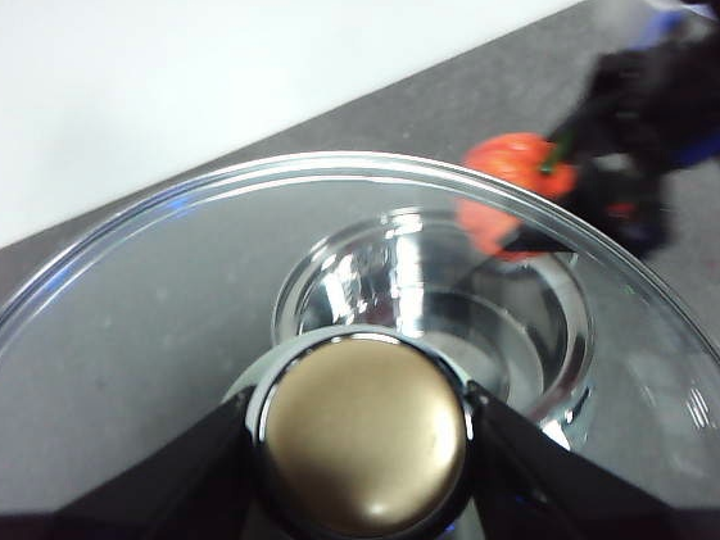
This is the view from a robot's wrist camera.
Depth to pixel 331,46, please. ~834 mm.
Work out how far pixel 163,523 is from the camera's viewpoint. ~77 mm.
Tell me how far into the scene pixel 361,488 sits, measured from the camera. ~102 mm.
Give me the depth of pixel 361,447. ~105 mm.
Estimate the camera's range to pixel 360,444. ~105 mm.
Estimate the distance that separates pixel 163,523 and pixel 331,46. ~834 mm.
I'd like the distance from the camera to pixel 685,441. ~188 mm.
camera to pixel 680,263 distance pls ~622 mm.
